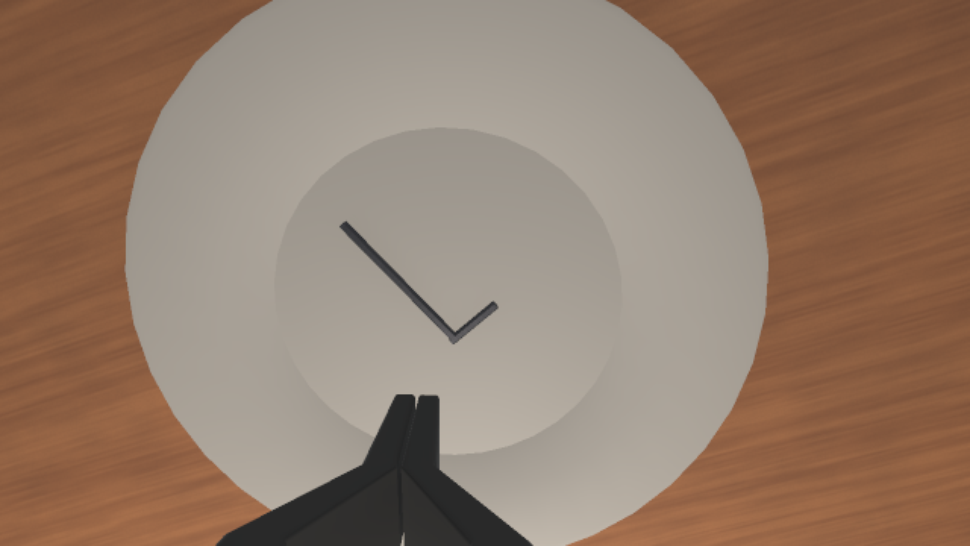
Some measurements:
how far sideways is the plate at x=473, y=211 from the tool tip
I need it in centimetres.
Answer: Right by 1.1 cm.
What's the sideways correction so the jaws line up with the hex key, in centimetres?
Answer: Left by 1.6 cm.
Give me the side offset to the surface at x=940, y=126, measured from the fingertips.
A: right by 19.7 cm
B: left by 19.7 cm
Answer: A
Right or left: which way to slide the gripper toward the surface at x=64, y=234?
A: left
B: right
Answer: A
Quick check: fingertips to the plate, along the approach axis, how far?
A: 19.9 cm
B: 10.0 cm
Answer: B
